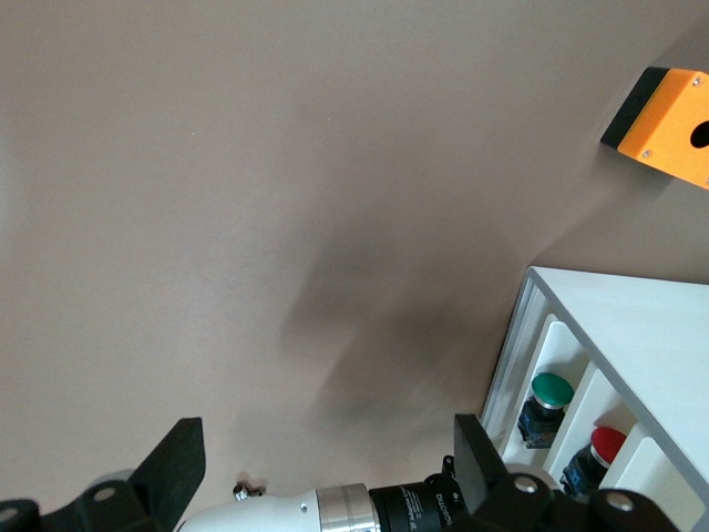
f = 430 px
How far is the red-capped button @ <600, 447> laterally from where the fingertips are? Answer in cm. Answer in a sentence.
That's 23.5 cm to the right.
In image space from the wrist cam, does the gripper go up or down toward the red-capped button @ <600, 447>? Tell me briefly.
Down, as the camera sees it.
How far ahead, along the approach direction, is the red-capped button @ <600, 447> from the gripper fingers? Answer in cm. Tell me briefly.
20.8 cm more.
